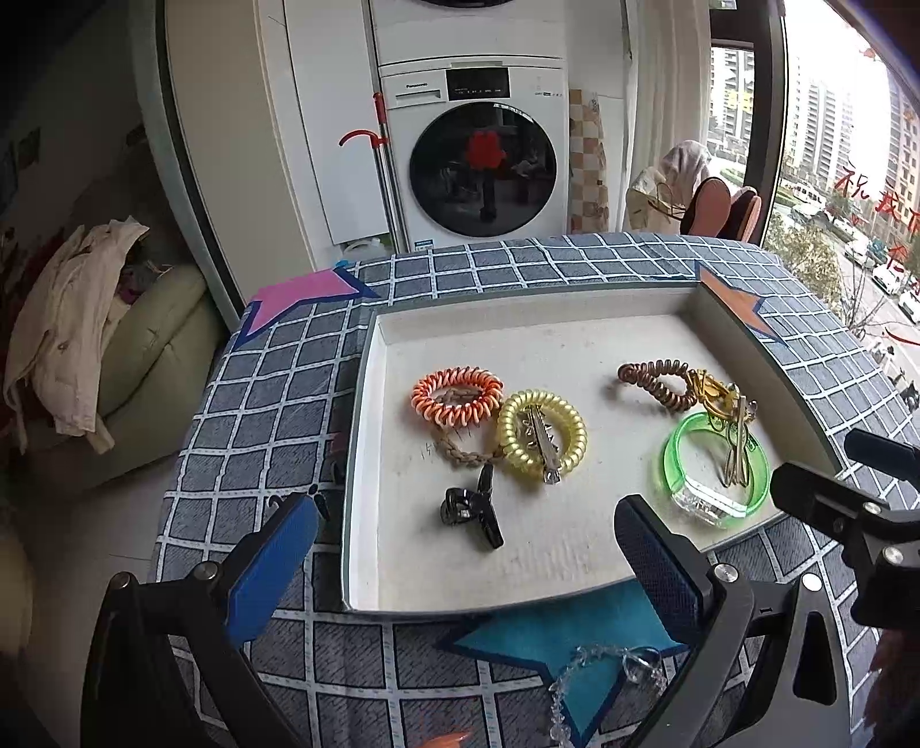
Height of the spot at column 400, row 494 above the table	0.0 cm.
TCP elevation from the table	5.7 cm.
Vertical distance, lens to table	17.6 cm.
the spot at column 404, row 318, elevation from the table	2.4 cm.
